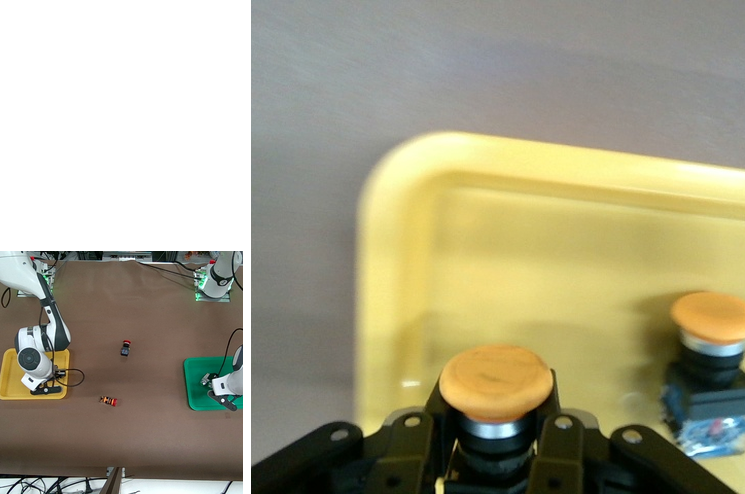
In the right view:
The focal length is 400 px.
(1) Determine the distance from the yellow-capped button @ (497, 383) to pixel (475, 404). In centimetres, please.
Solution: 1.1
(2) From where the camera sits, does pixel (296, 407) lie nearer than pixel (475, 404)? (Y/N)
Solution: N
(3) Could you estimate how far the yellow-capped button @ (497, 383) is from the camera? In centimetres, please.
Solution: 13.8
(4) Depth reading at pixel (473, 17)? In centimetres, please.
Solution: 16.6
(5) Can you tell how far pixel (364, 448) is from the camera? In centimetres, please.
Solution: 11.5
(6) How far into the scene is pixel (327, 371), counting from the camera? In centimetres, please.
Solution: 20.7
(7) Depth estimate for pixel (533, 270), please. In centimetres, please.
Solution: 19.5
